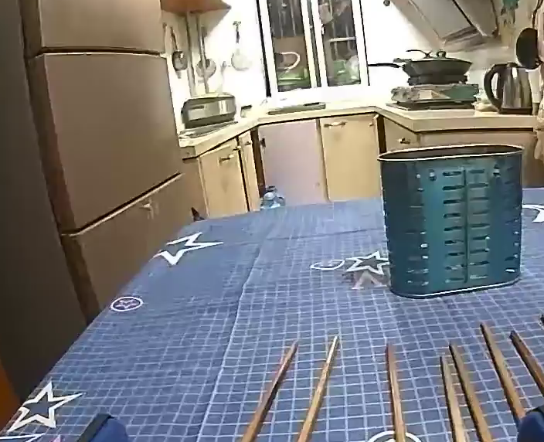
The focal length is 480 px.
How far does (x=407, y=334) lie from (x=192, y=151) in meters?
1.493

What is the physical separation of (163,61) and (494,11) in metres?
1.686

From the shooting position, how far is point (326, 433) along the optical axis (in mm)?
291

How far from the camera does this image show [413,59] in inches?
85.85

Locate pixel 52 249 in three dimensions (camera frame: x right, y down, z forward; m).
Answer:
(-0.441, 0.045, 0.878)

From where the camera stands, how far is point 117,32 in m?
1.019

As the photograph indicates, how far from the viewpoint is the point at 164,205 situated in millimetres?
1214

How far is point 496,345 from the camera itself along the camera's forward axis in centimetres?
34.6

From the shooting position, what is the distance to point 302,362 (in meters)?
0.386

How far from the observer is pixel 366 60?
3500 millimetres

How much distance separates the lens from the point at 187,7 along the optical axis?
3065 millimetres

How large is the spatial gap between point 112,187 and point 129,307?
48.9 centimetres

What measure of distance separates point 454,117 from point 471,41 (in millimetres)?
942

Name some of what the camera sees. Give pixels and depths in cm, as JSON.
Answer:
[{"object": "teal slotted utensil holder", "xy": [451, 221], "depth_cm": 44.1}, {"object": "tall fridge", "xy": [75, 48], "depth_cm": 86.2}, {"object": "blue star-patterned tablecloth", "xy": [206, 317], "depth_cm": 50.0}]

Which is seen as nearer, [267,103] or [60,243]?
[60,243]

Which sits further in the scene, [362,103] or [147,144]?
[362,103]

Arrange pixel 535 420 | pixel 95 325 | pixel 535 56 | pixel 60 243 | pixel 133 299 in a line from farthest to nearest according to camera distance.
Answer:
pixel 535 56
pixel 60 243
pixel 133 299
pixel 95 325
pixel 535 420

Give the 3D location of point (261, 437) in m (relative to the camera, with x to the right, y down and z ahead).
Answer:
(-0.009, 0.146, 0.298)
